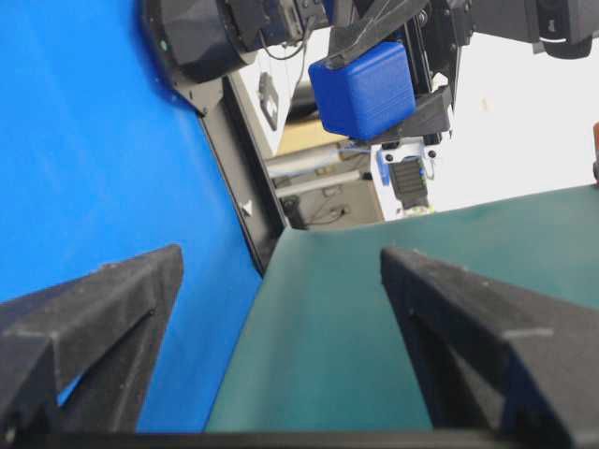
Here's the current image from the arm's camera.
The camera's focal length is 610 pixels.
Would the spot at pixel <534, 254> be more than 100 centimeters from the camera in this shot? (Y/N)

N

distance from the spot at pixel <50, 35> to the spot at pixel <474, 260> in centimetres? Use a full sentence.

The segment joining the spot at pixel <50, 35> and the spot at pixel <474, 260> has a length of 56.3 centimeters.

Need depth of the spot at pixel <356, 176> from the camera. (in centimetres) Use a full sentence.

Relative to the camera, the spot at pixel <356, 176> sits at a depth of 242.3 centimeters.

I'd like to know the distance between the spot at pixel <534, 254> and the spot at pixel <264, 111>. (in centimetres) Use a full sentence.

The direct distance between the spot at pixel <534, 254> and the spot at pixel <264, 111> works out to 61.5 centimeters.

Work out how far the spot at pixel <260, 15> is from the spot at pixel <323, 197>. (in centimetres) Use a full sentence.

The real-world distance between the spot at pixel <260, 15> and the spot at pixel <323, 197> is approximately 242.1 centimeters.

